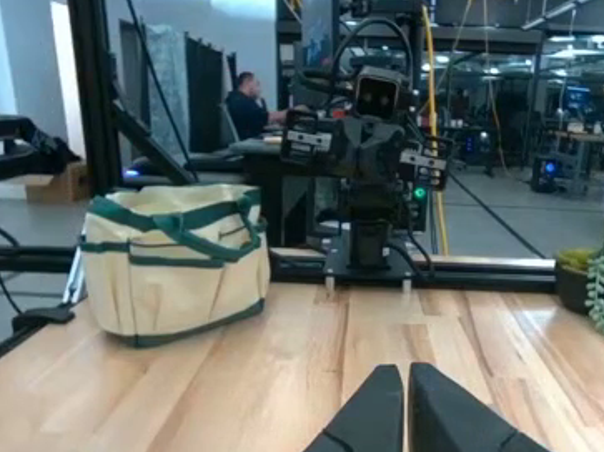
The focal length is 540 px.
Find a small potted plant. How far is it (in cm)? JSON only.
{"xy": [598, 273], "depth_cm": 65.5}
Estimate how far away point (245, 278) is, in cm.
59.5
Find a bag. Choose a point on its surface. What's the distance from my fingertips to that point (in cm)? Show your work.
Where the fingertips would meet: at (407, 385), depth ≈ 10.9 cm
Bag: at (177, 260), depth ≈ 51.9 cm
Forward = object depth - fingertip depth = 51.9 - 10.9 = 41.0 cm
Right of the fingertips ≈ -18.1 cm
Down from the fingertips ≈ -5.1 cm
Straight-line distance = sqrt(forward^2 + right^2 + down^2) = sqrt(41.0^2 + (-18.1)^2 + (-5.1)^2) = 45.1 cm
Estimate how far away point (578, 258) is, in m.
0.69
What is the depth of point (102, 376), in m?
0.50
